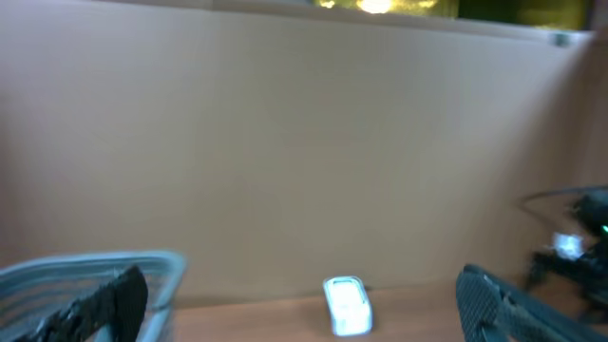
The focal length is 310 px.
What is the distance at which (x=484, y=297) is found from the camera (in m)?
0.080

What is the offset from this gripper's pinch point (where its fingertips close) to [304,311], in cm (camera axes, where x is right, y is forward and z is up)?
(0.0, 73.6, -34.4)

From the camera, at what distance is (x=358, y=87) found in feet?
2.594

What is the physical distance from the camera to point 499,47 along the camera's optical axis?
822 millimetres

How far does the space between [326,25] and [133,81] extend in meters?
0.474

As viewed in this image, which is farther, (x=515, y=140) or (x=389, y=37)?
(x=515, y=140)

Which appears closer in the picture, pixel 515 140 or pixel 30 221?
pixel 30 221

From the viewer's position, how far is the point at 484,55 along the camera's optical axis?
32.34 inches

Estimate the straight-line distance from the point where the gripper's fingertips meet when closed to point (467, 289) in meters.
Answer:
0.048

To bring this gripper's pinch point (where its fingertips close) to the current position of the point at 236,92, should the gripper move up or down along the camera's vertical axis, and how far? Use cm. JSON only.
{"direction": "up", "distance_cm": 22.5}

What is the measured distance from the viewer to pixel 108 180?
0.747 metres

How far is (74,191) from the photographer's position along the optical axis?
740 millimetres

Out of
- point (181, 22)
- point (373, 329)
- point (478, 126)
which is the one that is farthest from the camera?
point (478, 126)

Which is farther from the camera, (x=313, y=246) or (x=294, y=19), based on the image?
(x=313, y=246)

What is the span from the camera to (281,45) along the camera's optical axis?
74.0cm

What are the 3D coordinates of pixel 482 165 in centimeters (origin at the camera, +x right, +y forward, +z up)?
(51.8, 89.6, 1.7)

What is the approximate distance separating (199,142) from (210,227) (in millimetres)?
226

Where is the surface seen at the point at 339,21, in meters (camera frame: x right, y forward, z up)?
(0.085, 0.749, 0.366)

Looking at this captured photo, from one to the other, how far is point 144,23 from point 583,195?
954 mm

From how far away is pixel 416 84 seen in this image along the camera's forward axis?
2.663 feet

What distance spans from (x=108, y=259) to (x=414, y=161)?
0.754 meters

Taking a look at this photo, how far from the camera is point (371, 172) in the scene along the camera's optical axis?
0.847 m

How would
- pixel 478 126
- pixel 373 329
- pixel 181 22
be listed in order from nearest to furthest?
pixel 181 22, pixel 373 329, pixel 478 126

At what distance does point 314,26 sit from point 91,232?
2.473 ft

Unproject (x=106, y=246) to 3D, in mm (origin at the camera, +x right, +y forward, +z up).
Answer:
(-505, 780, -192)

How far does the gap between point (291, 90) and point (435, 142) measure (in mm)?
425

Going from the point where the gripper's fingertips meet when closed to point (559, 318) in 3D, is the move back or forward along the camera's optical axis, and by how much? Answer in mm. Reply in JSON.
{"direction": "back", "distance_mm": 33}
